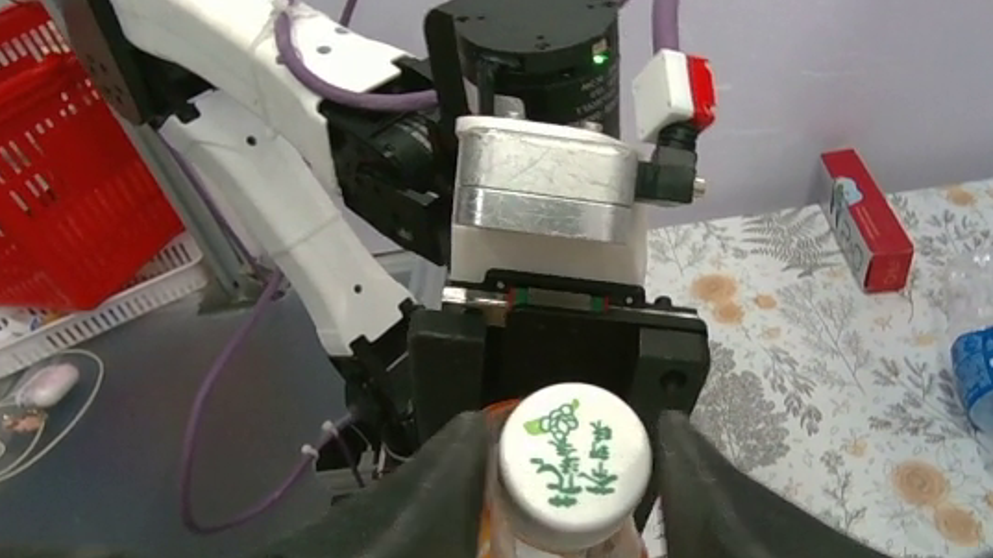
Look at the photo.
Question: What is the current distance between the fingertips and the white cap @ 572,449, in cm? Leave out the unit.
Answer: 1.3

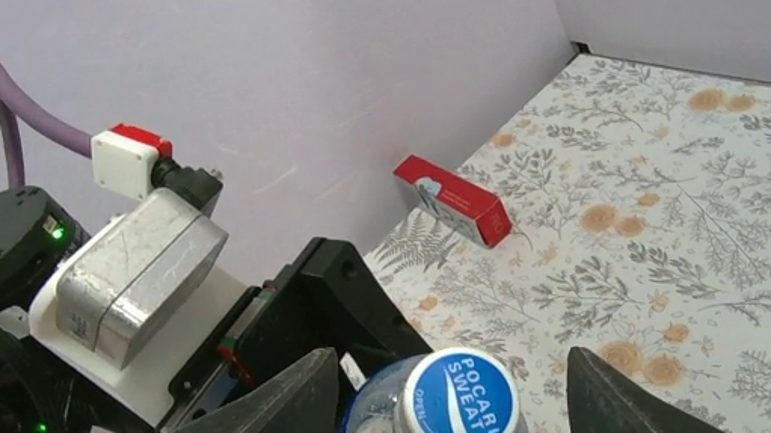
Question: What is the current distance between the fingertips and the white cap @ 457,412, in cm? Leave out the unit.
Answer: 1.4

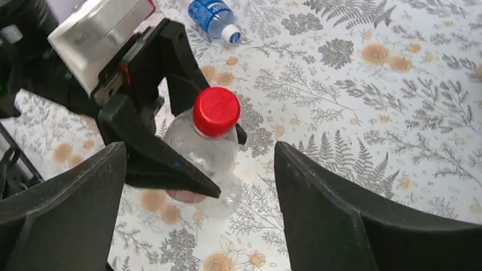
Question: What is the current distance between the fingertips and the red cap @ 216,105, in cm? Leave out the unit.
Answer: 8.3

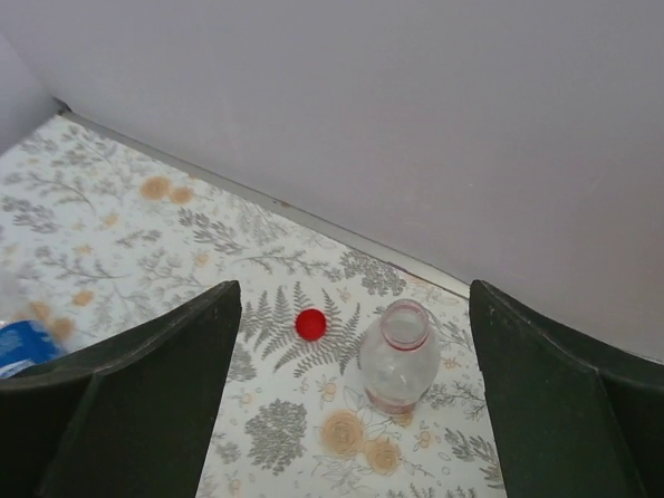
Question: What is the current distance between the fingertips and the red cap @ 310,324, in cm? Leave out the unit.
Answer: 31.2

